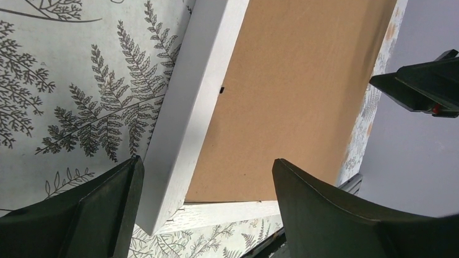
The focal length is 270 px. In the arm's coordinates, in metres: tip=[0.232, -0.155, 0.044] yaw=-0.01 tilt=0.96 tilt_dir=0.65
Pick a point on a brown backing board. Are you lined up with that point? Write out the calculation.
Brown backing board: at (317, 20)
Going straight down, the gripper lands at: (199, 158)
Error right in the picture ≈ 0.146 m
Error up in the picture ≈ 0.079 m
Picture right, in the arm's axes = (cos(yaw), sin(yaw)) = (cos(-0.01), sin(-0.01)) = (1.000, -0.010)
Picture up, in the arm's axes = (-sin(yaw), cos(yaw)) = (0.010, 1.000)
Move = error right · picture right + error up · picture up = 0.146 · (1.000, -0.010) + 0.079 · (0.010, 1.000) = (0.147, 0.078) m
Target = tip + move = (0.232, -0.155) + (0.147, 0.078) = (0.379, -0.077) m
Distance to move = √(0.147² + 0.078²) = 0.166 m
Lined up (within 0.02 m)? 0.166 ≥ 0.02, so no
